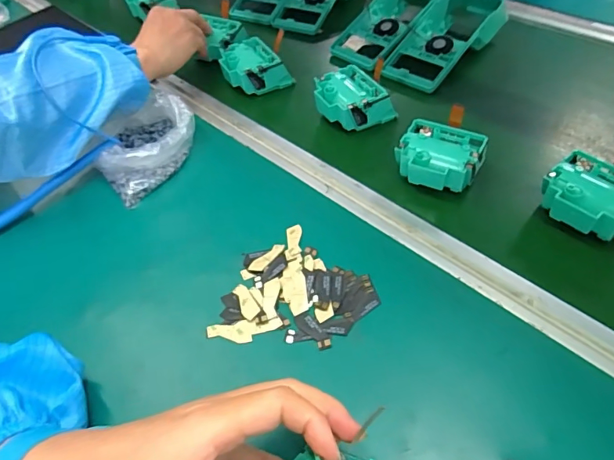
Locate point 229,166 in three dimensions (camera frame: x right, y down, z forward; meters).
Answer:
(-0.085, -0.070, 0.503)

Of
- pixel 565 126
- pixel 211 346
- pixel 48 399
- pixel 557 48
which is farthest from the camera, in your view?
pixel 557 48

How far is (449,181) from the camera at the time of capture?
42.7 cm

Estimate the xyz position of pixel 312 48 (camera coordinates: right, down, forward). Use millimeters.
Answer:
(9, -267, 674)

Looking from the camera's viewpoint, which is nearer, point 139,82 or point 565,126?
point 139,82

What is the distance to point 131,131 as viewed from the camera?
1.773 ft

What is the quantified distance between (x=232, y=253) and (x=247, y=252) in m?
0.015

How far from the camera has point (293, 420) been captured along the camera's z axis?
23.8 centimetres

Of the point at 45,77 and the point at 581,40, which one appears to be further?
the point at 581,40

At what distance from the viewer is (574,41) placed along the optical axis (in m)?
0.617

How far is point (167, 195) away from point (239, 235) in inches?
4.64

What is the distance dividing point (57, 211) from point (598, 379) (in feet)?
1.671

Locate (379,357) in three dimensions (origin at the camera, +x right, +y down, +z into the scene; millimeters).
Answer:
(54, 94, 340)

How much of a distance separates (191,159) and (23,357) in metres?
0.277

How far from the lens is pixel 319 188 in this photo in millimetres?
464

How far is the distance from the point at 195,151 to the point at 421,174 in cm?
25.4

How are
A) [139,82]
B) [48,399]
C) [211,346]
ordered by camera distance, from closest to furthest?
[48,399] → [211,346] → [139,82]

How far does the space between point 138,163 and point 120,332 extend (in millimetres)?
184

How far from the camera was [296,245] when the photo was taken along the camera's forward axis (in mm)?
410

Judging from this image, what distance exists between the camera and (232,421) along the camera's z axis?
0.749 feet

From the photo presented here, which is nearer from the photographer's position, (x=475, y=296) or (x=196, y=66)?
(x=475, y=296)

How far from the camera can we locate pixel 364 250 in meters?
0.403

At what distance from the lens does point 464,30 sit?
66.7cm
